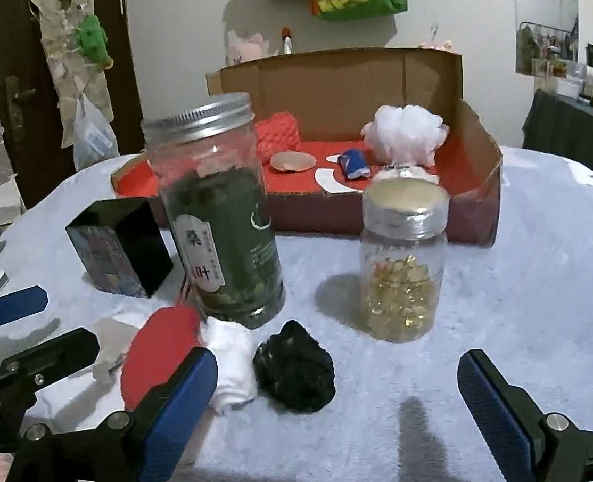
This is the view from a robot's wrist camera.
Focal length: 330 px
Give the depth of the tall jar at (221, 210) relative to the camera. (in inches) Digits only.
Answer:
5.9
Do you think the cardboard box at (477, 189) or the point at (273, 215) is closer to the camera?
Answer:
cardboard box at (477, 189)
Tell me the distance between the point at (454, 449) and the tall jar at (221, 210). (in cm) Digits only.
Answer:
15.0
